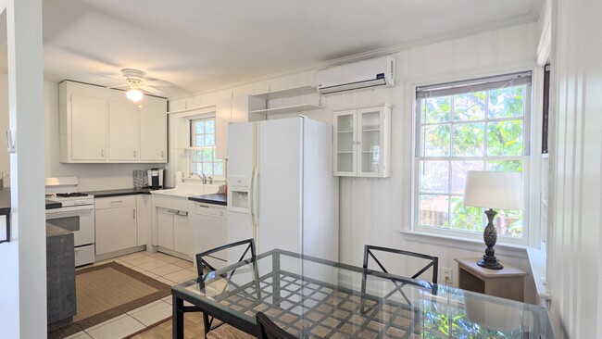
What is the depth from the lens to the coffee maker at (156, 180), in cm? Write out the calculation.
Opposite edges: (156, 168), (156, 189)
Real size across the line of sight ≈ 35.0 cm
Size in pixels = 189 - 168 = 21 px
Focal length ≈ 300 px
Depth = focal length · real size / size in pixels = 300 · 35.0 / 21 = 500.0 cm
